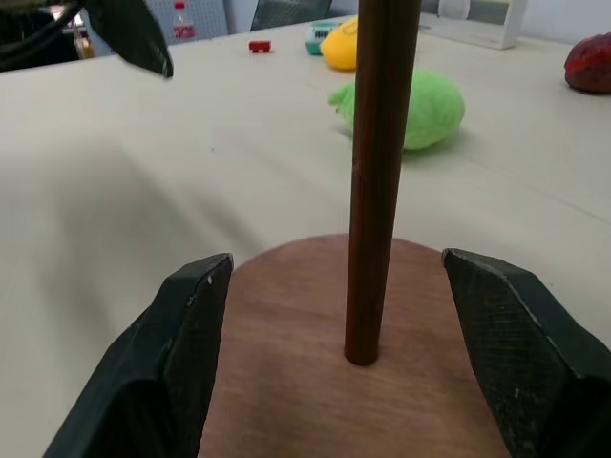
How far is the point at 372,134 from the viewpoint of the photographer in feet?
0.28

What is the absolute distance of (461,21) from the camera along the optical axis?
23.18 inches

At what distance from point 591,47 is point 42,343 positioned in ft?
1.74

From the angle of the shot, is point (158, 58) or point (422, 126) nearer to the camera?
point (158, 58)

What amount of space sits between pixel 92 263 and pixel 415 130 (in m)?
0.23

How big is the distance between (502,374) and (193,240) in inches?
7.30

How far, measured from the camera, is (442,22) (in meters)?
0.62

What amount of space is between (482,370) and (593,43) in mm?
463

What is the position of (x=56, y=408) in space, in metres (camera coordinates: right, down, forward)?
(-0.094, 0.069, 0.142)

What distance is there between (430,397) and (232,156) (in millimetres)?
242

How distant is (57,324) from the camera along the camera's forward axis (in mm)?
175

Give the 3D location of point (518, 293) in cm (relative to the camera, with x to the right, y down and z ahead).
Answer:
(4.1, 1.2, 6.9)

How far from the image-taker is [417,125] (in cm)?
27.4

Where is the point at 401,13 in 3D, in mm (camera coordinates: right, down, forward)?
(20, -43, 73)

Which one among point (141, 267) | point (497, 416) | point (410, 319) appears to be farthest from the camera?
point (141, 267)

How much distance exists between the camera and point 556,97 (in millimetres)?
399

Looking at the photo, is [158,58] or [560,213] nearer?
[158,58]

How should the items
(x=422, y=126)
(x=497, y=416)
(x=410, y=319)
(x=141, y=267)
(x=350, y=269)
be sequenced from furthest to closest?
(x=422, y=126), (x=141, y=267), (x=410, y=319), (x=350, y=269), (x=497, y=416)

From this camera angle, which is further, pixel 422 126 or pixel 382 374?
pixel 422 126

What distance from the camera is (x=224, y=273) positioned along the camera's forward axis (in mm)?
93

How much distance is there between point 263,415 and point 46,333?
0.384 feet

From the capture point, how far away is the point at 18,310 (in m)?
0.18

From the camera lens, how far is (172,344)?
0.199ft
